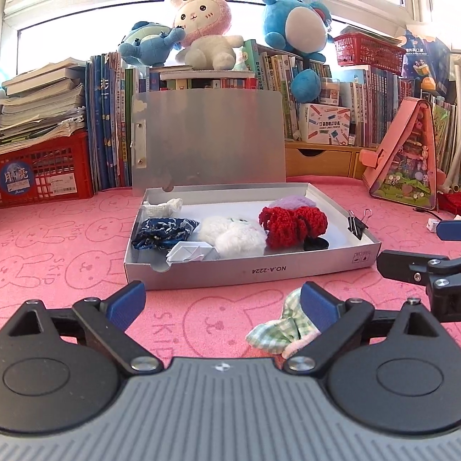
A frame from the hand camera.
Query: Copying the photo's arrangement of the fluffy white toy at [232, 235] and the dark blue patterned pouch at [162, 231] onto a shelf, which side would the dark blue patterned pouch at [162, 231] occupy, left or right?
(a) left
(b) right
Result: a
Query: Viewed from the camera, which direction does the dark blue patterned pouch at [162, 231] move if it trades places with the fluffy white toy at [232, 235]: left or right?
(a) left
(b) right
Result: b
